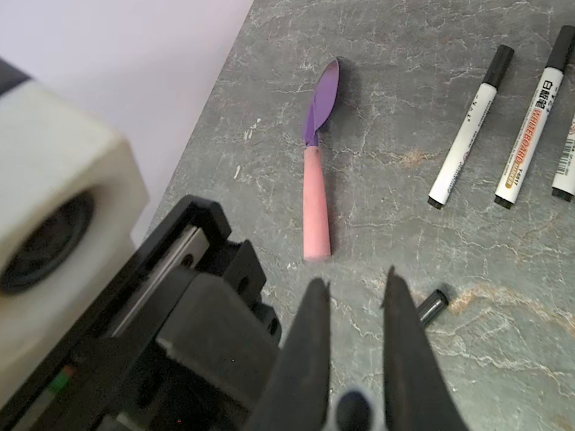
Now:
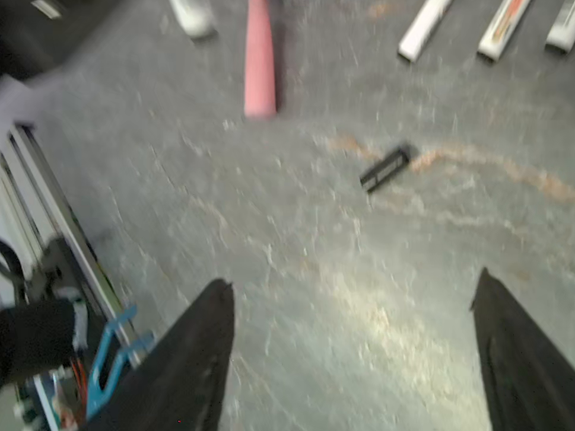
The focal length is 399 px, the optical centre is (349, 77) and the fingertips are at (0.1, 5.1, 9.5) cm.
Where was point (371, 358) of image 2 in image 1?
out of view
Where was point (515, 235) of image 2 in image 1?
[552, 380]
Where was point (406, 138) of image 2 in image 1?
[444, 279]
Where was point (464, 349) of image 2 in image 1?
out of view
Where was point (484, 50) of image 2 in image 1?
[502, 195]
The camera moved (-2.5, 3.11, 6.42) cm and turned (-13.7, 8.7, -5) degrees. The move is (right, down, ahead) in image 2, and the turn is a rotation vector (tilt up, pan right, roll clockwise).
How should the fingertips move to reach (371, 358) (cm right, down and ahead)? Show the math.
Same point in image 1: out of view, so can't triangulate
Depth by eye ~ 25.2 cm
Right of the camera ~ 1.4 cm
Down from the camera ~ 16.6 cm
From the fingertips = (right, down, depth) - fingertips = (1.4, 16.6, 25.2) - (0.1, 5.1, 9.5) = (1.3, 11.5, 15.7) cm
Between the fingers? no
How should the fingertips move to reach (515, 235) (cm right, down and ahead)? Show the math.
Same point in image 1: (552, 380)
Lens distortion: small
Without the rotation = (552, 380) rotated by (13.7, -8.7, 5) degrees = (442, 250)
Disparity in x = 442 - 515 = -73 px
Pixels from centre = 442 - 349 = 93 px
Depth = (focal length * move right - pixels from centre * move ahead) / disparity = (399 * (-2.5) - 93 * 6.42) / (-73) = (-997.5 - 597.06) / (-73) = -1594.56 / (-73) = 21.8 cm
Right of the camera ~ 9.1 cm
Down from the camera ~ 8.1 cm
From the fingertips = (right, down, depth) - fingertips = (9.1, 8.1, 21.8) - (0.1, 5.1, 9.5) = (9.0, 3.0, 12.3) cm
Between the fingers? no
